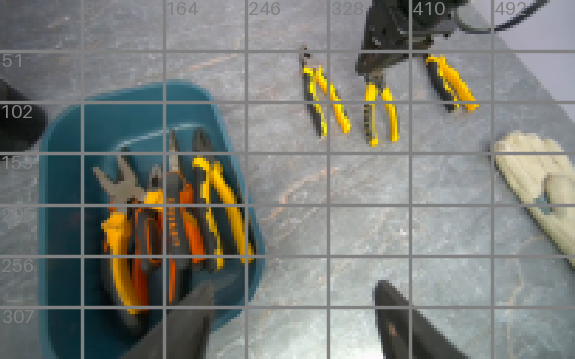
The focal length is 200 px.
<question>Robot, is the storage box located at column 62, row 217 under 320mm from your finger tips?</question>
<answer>Yes.</answer>
